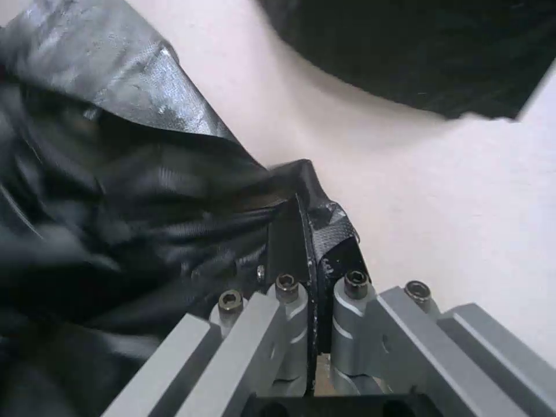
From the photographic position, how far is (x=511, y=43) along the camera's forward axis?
8.93 inches

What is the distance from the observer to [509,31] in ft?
0.73

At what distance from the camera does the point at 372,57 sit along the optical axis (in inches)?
10.92

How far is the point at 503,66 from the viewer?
238 mm

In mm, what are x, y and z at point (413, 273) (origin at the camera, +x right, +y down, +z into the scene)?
(206, 77, 427)

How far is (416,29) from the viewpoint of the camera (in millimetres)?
246

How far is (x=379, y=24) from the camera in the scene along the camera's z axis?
259 millimetres

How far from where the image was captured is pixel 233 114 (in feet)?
1.60

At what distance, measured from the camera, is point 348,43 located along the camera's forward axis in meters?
0.28

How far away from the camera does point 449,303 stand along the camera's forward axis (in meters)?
0.41
